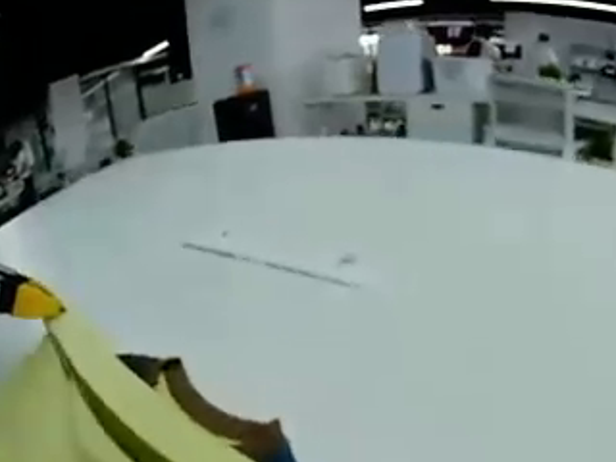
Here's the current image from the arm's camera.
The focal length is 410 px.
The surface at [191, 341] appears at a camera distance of 12.3 in.
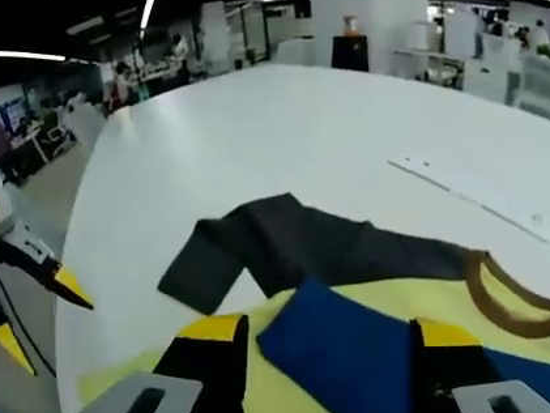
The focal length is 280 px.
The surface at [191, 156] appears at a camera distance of 22.8 in.
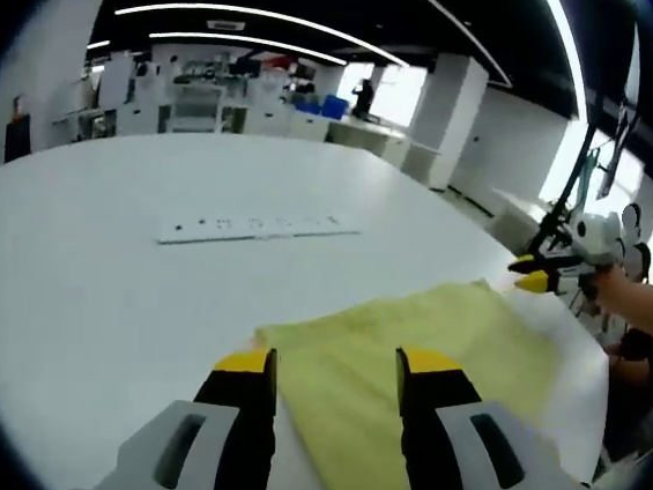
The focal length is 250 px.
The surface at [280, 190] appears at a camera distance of 16.9 in.
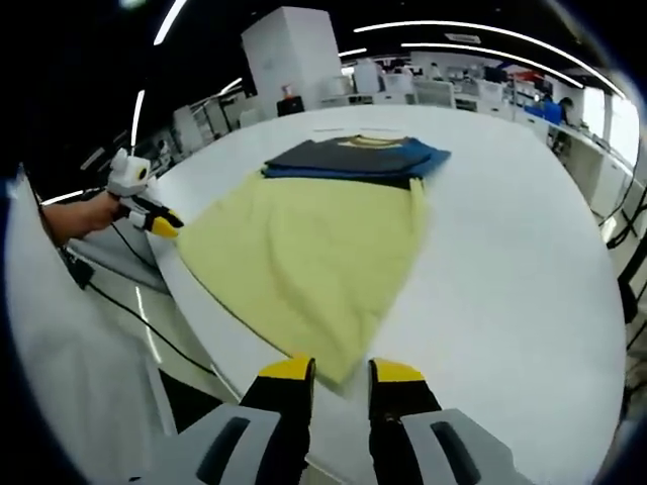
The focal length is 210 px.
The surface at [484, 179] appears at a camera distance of 8.6 in.
